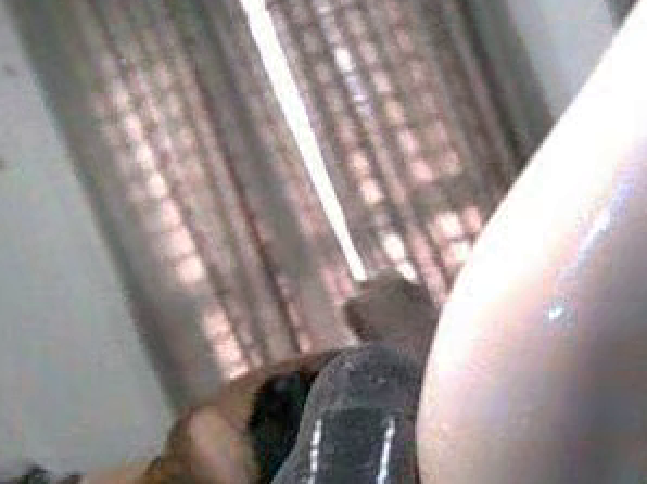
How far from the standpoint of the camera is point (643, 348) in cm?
5.8

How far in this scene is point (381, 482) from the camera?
64mm

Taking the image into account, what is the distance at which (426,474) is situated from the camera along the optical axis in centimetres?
6.7

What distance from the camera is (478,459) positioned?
0.063 meters

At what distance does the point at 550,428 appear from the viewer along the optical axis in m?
0.060

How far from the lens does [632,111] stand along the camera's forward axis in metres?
0.060

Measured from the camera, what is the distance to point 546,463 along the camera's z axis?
60 mm

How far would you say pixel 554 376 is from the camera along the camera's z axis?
0.197 ft
